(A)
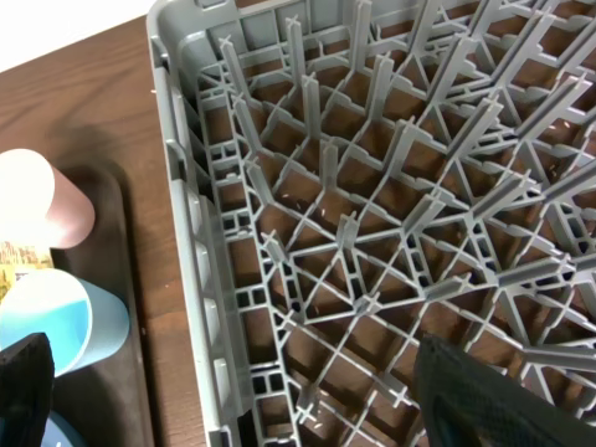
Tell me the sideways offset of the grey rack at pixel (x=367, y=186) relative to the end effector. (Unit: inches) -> right 4.2
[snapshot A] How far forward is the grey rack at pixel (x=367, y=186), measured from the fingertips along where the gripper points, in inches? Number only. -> 9.8
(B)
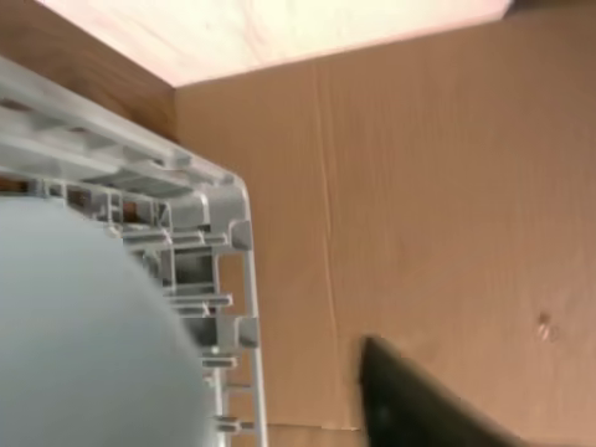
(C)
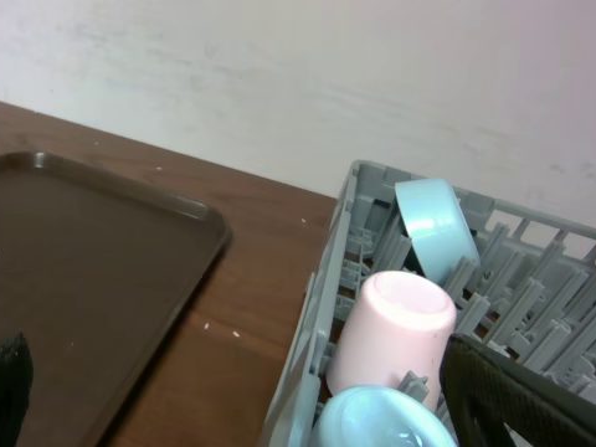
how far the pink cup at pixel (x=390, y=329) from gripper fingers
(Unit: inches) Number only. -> 6.6
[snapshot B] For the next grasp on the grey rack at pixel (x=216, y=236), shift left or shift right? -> left
